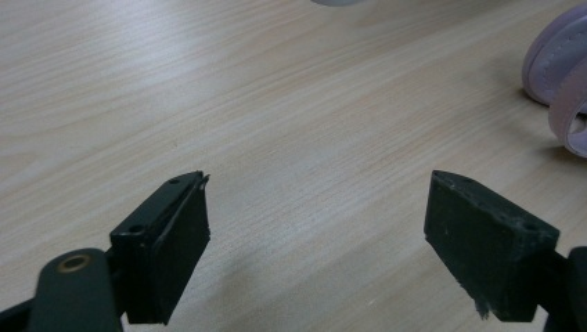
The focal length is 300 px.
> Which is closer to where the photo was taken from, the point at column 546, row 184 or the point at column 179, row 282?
The point at column 179, row 282.
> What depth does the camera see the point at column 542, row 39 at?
14.1 cm.
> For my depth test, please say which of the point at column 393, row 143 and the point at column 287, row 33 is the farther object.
The point at column 287, row 33.
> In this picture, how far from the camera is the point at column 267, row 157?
14.1 cm.
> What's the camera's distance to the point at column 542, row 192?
13.1 cm.
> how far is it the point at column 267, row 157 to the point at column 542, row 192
12.3 cm.
